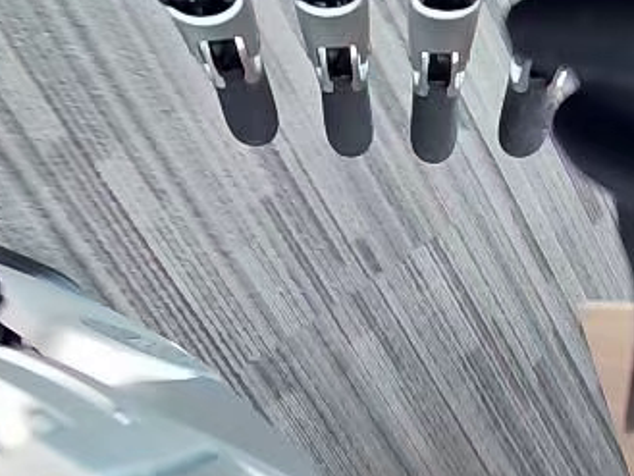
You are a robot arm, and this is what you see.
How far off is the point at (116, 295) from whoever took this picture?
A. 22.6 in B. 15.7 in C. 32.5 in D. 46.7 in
A. 22.6 in
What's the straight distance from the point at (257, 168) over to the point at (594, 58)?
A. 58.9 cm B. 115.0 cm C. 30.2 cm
A. 58.9 cm
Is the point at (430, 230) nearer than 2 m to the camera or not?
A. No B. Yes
B. Yes
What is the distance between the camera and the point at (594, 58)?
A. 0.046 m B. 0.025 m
A. 0.046 m
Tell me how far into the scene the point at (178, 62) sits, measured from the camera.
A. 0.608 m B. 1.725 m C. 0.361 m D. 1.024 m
A. 0.608 m
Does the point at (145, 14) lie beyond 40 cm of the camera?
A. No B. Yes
B. Yes
